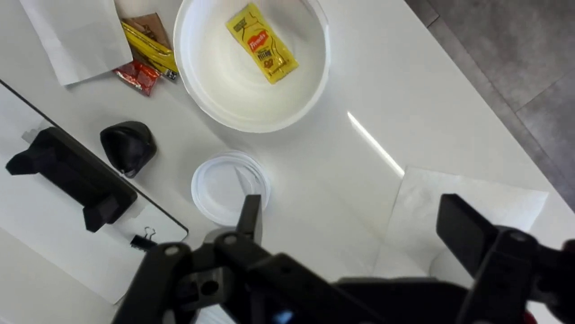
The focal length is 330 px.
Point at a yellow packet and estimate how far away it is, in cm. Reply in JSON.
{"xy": [263, 45], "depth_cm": 36.2}
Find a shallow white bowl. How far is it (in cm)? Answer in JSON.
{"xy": [234, 90], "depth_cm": 38.0}
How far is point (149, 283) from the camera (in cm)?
9.2
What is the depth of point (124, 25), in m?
0.351
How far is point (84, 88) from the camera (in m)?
0.402
